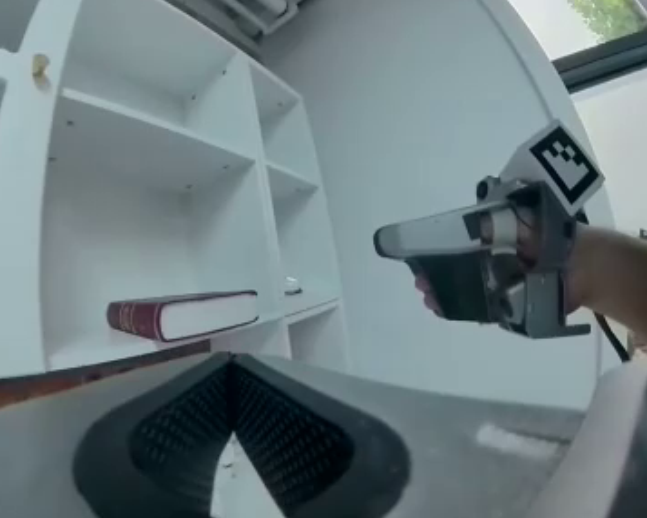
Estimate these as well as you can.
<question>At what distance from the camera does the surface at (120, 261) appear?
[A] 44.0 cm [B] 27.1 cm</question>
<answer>A</answer>
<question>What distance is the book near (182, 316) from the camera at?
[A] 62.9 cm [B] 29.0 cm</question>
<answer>B</answer>
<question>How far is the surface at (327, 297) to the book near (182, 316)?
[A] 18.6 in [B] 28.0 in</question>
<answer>A</answer>
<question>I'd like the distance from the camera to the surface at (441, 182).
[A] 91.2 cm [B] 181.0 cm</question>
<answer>A</answer>
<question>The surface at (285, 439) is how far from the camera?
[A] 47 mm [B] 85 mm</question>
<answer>B</answer>
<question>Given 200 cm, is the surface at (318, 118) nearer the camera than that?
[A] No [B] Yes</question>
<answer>B</answer>
